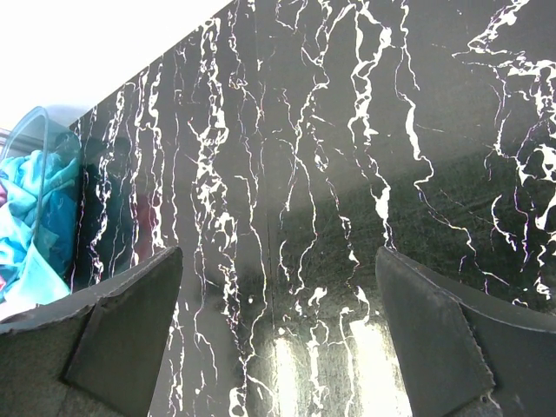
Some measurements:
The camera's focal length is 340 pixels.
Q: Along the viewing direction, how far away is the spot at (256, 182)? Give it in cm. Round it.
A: 38 cm
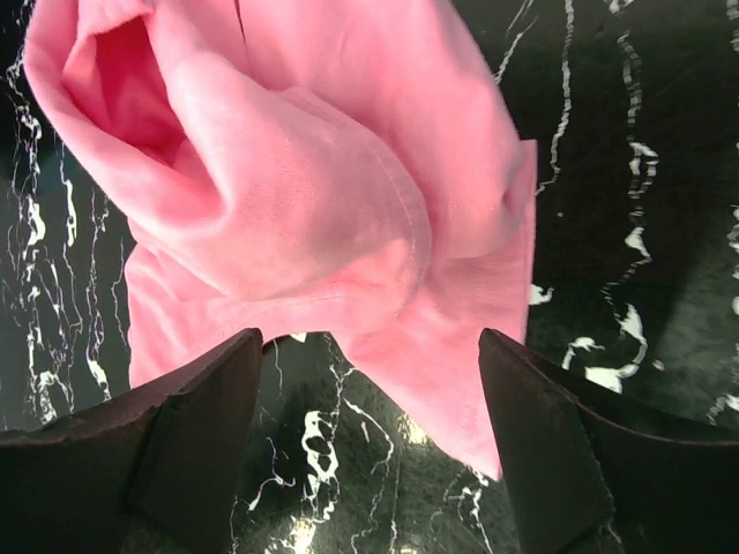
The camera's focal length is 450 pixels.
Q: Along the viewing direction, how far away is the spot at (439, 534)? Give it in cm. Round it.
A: 24 cm
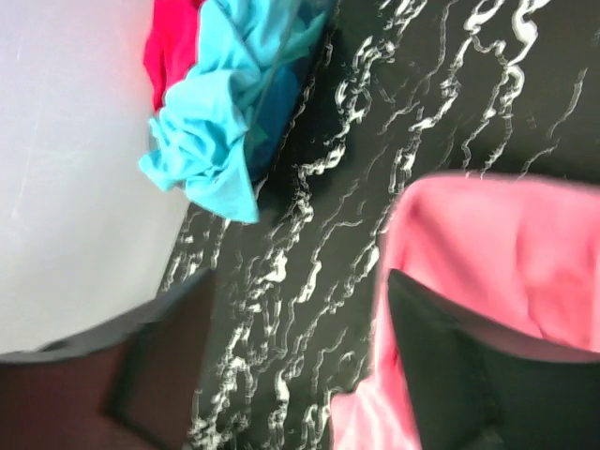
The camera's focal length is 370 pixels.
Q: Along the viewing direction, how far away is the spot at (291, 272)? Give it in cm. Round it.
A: 44 cm
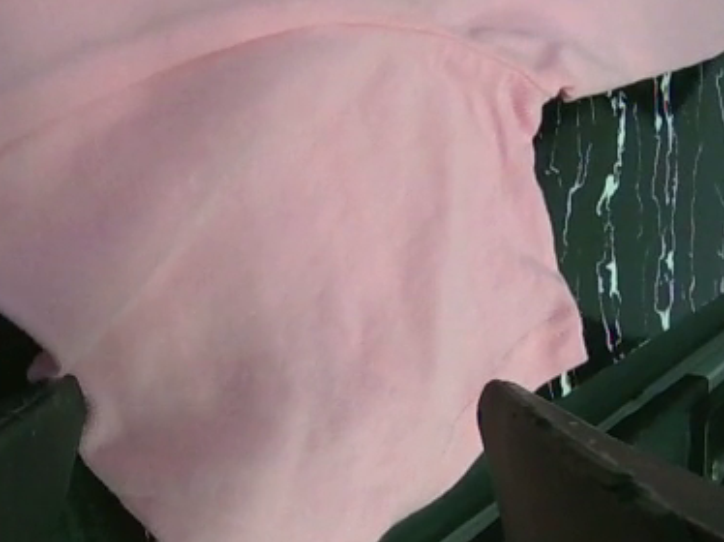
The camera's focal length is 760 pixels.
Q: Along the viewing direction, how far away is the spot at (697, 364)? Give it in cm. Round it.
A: 45 cm
